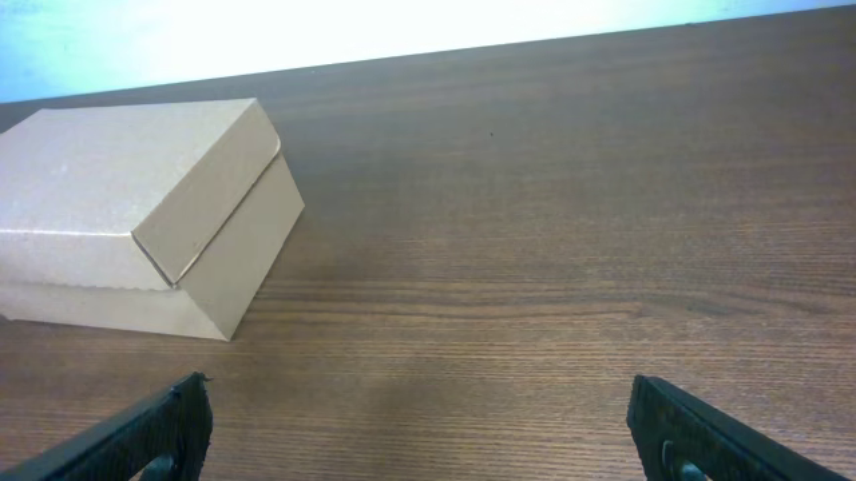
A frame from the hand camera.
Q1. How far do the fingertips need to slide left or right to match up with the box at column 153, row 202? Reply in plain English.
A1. Centering the tool tip on the box at column 153, row 202 calls for a sideways translation of 14.1cm to the left.

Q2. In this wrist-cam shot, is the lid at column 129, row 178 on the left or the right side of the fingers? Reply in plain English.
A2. The side of the gripper that the lid at column 129, row 178 is on is the left.

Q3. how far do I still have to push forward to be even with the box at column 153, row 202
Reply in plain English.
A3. Only counting the approach direction, the box at column 153, row 202 is forward of the fingertip plane by 13.8cm.

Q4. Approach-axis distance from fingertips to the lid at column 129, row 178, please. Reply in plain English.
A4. The forward offset of the lid at column 129, row 178 from the gripper's fingertips along the tool axis is 16.4cm.

